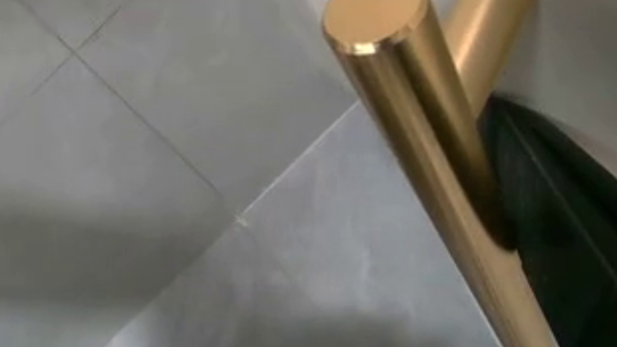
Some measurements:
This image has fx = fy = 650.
Query: Let me know the depth of point 314,268. Use centimetres. Answer in JSON.
Result: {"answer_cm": 85.4}
Query: depth from camera for point 177,66
Use centimetres. Answer in JSON.
Result: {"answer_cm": 70.9}
Query: What's the distance to point 34,312 from the camera position in centimetres? Answer in JSON.
Result: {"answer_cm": 79.3}
Query: Distance from point 314,268 to point 173,205 in centimetres? Answer in JSON.
Result: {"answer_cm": 19.8}
Query: Could you work out the distance between point 34,312 and point 177,66 in centimetres? Answer in JSON.
Result: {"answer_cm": 37.2}
Query: Which one is deeper in the image, point 173,205 or point 157,50? Answer in JSON.
Result: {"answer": "point 173,205"}
Query: Tell me the distance between the camera and point 300,284. Use centimetres. Answer in JSON.
Result: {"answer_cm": 85.1}
Query: From this vantage point, how far off is point 292,108 in centimetres? Answer in JSON.
Result: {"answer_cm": 86.1}
